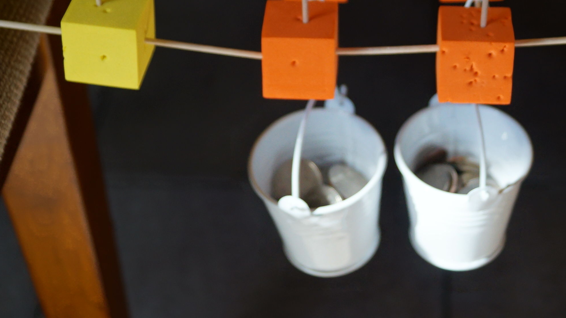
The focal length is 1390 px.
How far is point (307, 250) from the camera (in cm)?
50.9
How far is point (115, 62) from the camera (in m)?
0.438
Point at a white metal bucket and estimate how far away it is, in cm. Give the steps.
Pixel: (471, 212)
Opposite edges: (455, 268), (469, 104)
Size in pixels = √((469 - 455)² + (268 - 104)²) = 165 px
True size ≈ 6.2 cm
Distance = focal length · true size / size in pixels = 1390 · 6.2 / 165 = 52.2 cm
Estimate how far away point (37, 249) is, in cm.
55.1
